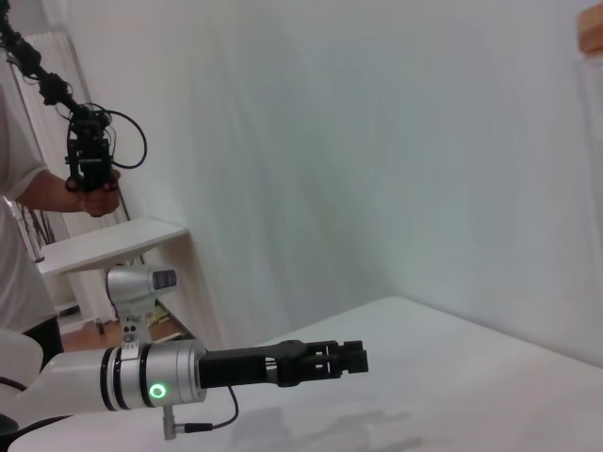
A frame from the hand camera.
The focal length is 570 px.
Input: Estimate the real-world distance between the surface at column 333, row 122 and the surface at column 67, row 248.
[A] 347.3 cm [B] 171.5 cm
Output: B
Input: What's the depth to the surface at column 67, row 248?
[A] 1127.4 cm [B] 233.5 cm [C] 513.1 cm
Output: B
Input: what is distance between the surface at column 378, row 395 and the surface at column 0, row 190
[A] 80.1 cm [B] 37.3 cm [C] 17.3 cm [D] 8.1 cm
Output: A
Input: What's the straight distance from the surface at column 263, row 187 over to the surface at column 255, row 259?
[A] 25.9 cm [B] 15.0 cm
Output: A
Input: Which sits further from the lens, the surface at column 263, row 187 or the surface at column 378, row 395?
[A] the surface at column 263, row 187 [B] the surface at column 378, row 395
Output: A
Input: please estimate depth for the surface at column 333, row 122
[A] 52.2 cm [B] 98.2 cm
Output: B
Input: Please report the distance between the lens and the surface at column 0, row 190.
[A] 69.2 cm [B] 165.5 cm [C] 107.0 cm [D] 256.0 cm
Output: C
